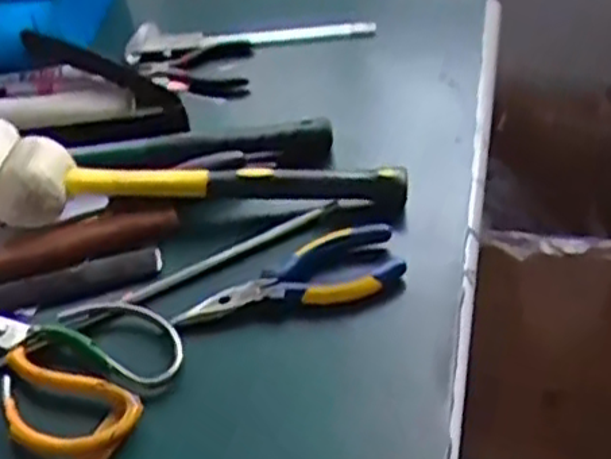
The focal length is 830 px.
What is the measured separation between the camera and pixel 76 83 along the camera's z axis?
0.773 meters

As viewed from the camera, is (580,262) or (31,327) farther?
(580,262)

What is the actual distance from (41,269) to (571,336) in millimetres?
781

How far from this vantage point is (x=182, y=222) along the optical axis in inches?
23.50

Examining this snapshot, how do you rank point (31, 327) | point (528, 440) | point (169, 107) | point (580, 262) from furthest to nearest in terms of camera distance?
1. point (528, 440)
2. point (580, 262)
3. point (169, 107)
4. point (31, 327)

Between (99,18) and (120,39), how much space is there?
0.037m

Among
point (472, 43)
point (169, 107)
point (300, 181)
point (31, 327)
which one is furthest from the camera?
point (472, 43)

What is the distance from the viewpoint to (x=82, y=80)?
767 millimetres

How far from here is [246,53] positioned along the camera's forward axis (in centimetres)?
80.0

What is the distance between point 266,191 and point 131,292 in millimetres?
121

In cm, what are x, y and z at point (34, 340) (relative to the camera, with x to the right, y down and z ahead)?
(-16.6, 6.8, 51.1)

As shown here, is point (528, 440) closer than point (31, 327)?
No

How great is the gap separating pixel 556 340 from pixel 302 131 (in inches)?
25.24

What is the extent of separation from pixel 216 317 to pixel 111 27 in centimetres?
45.9

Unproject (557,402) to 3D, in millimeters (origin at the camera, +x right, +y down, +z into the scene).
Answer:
(367, 252, 1207)

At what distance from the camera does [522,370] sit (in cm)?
118.0

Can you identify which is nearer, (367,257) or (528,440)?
(367,257)

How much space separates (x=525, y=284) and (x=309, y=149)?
1.750ft

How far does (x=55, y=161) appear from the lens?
1.906 feet

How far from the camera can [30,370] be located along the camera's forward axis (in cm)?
49.3

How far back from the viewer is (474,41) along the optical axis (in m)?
0.799

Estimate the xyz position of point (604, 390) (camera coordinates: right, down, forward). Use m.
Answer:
(0.428, 0.231, 1.188)

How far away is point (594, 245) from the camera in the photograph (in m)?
0.992
